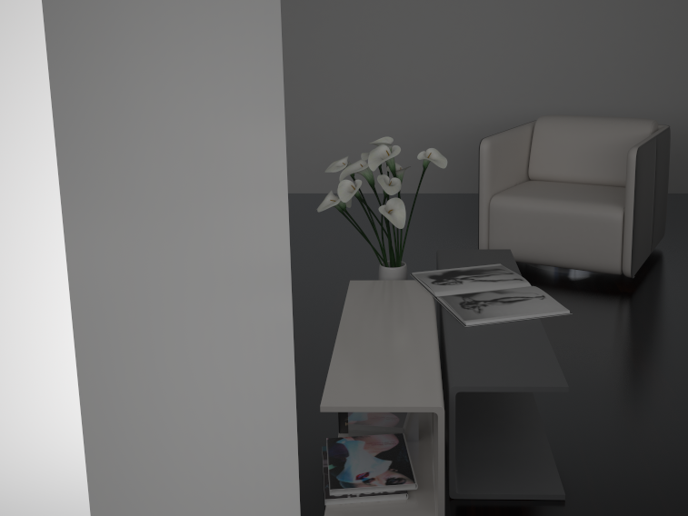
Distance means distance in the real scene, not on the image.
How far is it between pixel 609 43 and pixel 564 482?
401 cm

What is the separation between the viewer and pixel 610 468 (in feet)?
7.36

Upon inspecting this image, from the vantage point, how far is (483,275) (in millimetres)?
2849

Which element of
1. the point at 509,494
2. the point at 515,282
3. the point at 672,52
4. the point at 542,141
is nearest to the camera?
the point at 509,494

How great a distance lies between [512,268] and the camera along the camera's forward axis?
9.75 feet

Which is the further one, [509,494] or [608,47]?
[608,47]

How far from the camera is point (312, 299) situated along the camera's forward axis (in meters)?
3.67

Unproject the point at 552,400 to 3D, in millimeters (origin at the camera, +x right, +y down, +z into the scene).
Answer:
(681, 463, 2641)

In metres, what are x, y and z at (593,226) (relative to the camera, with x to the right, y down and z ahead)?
(1.15, -0.14, 3.65)

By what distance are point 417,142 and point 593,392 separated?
10.9 feet

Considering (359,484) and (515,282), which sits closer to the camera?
(359,484)

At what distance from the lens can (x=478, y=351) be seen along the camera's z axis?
2.25m

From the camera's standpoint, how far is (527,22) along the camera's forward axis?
5399mm

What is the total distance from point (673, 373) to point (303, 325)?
1.44 m

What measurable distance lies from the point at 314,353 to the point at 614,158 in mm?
2027

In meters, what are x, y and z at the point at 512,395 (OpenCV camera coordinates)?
(0.55, 0.45, 2.64)

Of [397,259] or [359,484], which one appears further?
[397,259]

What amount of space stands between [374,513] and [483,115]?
13.2 feet

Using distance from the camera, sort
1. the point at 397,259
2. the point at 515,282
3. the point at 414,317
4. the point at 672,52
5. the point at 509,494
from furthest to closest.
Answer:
the point at 672,52
the point at 397,259
the point at 515,282
the point at 414,317
the point at 509,494

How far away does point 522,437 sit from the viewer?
7.83ft

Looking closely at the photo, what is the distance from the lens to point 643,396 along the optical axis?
8.67ft

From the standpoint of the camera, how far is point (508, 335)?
235 cm

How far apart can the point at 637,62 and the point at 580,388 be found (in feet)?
11.3
